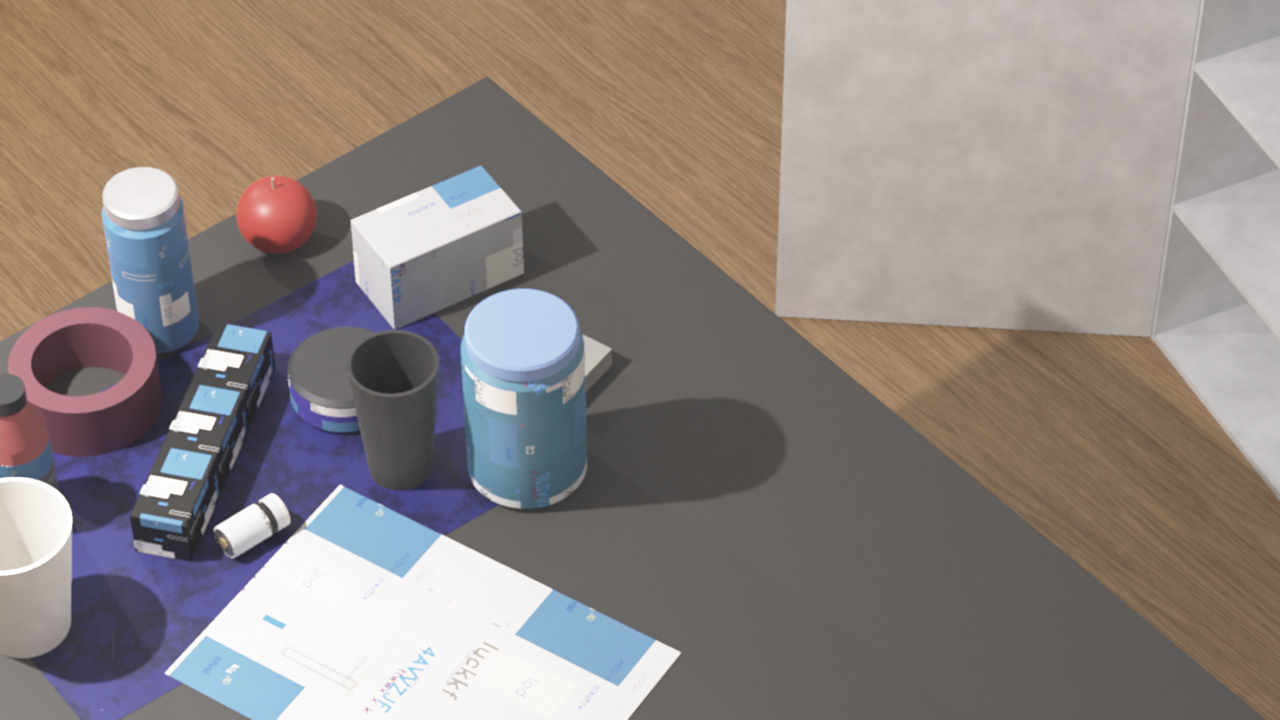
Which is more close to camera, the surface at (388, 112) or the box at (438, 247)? the box at (438, 247)
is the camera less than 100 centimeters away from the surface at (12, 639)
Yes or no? no
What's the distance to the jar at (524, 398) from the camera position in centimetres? 247 centimeters
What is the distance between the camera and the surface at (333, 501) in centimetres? 256 centimeters
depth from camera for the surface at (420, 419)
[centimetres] 251 centimeters
